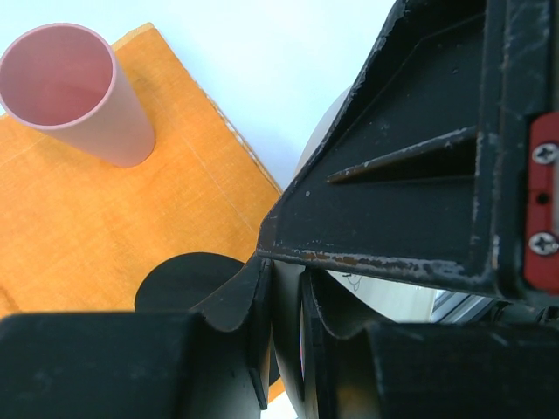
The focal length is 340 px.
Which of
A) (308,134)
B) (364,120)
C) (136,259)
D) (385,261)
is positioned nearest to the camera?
(385,261)

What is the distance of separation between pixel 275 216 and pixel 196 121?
29.9 centimetres

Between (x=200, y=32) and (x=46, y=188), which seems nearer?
(x=46, y=188)

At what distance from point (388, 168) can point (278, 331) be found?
73mm

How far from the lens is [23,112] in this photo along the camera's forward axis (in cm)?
25.5

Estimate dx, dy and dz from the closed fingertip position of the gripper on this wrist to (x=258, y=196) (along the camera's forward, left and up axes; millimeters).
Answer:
(216, 28, 33)

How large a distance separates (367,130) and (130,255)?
1.055ft

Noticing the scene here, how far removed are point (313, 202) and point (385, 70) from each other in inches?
1.57

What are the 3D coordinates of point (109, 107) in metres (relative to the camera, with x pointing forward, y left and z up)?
(0.257, 0.132, 0.078)

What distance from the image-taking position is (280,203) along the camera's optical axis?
0.111 m

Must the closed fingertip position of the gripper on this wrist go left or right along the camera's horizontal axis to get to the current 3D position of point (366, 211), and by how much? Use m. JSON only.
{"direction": "right", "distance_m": 0.019}

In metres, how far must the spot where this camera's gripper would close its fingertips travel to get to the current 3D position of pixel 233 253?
0.213

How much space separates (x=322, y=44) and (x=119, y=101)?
0.814ft

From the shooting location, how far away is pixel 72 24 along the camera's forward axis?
0.258 meters

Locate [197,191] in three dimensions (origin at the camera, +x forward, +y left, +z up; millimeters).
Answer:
(364, 92, 20)

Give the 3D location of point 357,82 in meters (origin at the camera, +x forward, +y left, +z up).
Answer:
(0.089, -0.019, 0.033)

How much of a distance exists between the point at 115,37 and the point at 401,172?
1.432 ft

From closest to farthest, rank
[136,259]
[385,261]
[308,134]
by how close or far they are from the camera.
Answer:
[385,261] → [136,259] → [308,134]

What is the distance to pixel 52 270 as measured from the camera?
1.123ft

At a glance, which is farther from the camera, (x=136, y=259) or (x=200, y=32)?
(x=200, y=32)

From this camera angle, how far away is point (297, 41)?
1.320 feet

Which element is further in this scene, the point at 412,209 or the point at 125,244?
the point at 125,244

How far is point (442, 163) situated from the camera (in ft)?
0.222

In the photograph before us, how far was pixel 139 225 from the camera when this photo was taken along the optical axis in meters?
0.355

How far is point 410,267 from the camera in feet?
0.215

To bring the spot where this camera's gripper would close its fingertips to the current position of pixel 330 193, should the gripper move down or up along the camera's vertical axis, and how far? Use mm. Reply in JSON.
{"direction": "up", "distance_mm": 24}

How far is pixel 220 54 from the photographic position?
0.397 m
